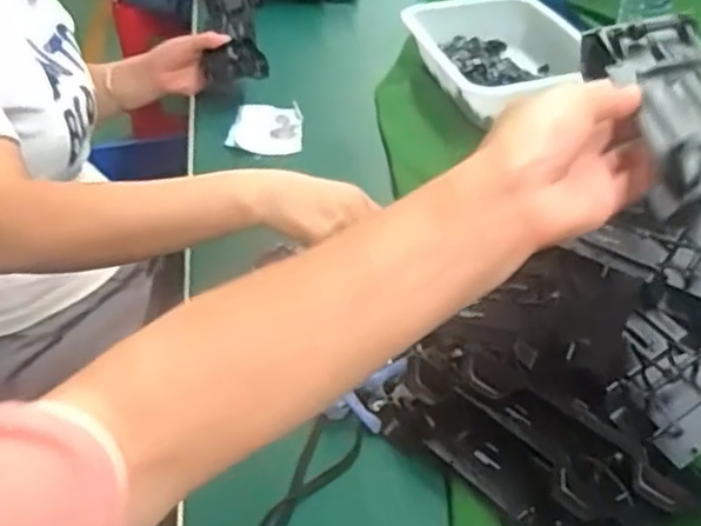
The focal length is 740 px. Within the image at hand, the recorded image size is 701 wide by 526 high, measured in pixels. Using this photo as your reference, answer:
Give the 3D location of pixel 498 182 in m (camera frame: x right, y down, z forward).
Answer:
(0.068, -0.035, 0.330)

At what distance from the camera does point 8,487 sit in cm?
27.3

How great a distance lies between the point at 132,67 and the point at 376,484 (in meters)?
0.664

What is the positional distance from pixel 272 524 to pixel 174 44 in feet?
2.112

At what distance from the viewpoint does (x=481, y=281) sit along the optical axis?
13.36 inches

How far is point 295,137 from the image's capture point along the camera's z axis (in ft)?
2.837

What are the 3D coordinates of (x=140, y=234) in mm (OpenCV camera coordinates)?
(-161, -19, 627)

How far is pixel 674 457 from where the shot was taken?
404mm

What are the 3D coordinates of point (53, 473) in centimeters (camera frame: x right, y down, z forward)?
(-10.6, 7.9, 28.6)

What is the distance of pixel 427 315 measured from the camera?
0.342 meters

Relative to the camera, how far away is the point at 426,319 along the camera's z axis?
1.126ft

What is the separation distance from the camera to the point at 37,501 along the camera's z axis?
0.277 metres

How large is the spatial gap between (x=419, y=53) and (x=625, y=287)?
572 millimetres

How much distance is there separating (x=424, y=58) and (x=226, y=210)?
1.419 feet

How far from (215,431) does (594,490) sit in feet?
0.724

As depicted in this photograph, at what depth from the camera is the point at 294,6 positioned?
1.160 metres

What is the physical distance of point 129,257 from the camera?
0.637 m
